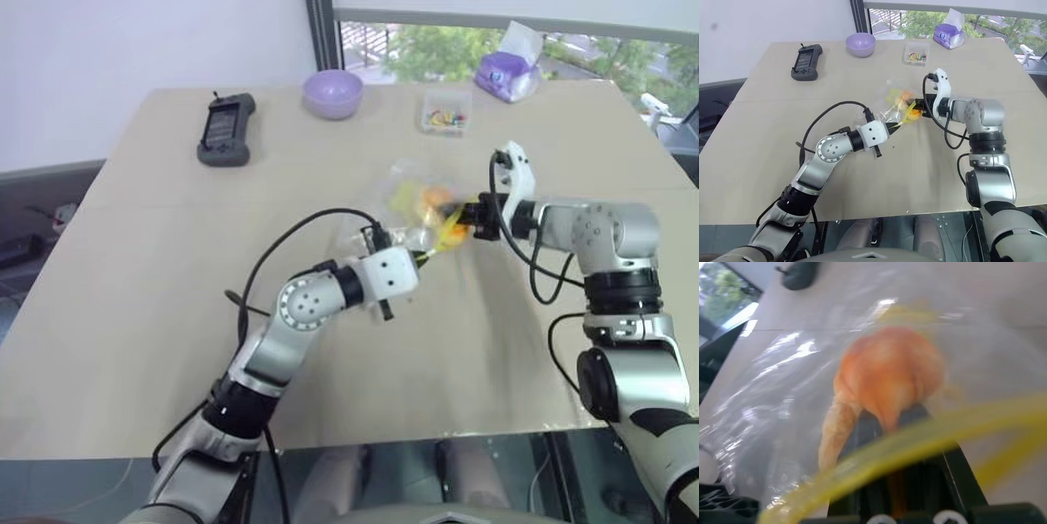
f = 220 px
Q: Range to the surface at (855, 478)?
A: 69 millimeters.
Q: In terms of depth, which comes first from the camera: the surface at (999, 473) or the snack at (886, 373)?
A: The snack at (886, 373).
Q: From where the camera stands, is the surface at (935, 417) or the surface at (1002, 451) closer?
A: The surface at (935, 417).
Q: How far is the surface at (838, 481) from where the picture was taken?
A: 71 millimeters.
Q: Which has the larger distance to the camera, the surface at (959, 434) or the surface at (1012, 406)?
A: The surface at (1012, 406).
